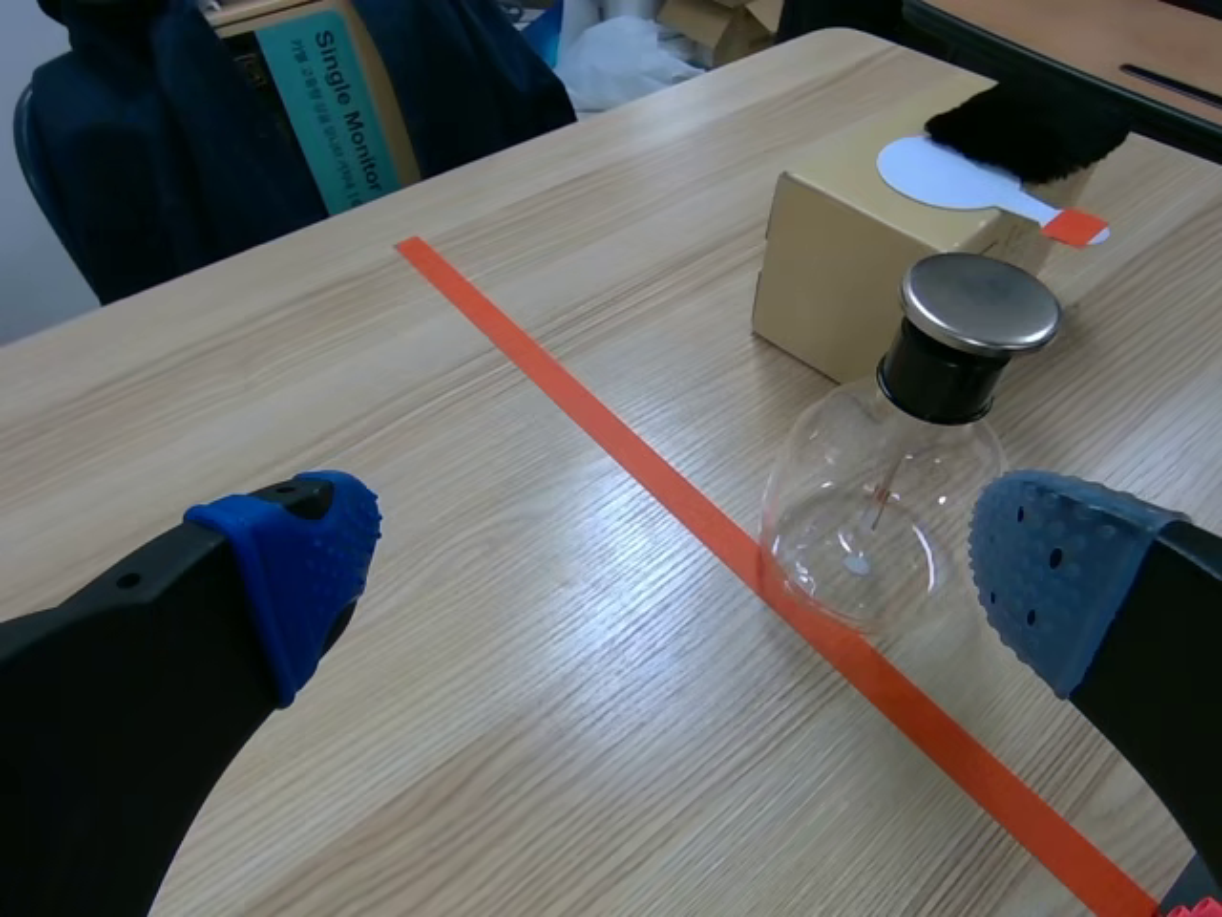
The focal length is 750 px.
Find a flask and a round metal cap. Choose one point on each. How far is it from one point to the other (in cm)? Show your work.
Flask: pixel (884, 467), depth ≈ 27.6 cm
Round metal cap: pixel (978, 304), depth ≈ 22.8 cm
Gap across the image ≈ 5.0 cm
Depth gap = 27.6 − 22.8 = 4.8 cm
Total distance = √(gap across the image² + depth gap²) = √(5.0² + 4.8²) = 6.9 cm
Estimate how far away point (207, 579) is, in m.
0.08
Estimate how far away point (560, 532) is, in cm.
36.1
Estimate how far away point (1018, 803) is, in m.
0.28
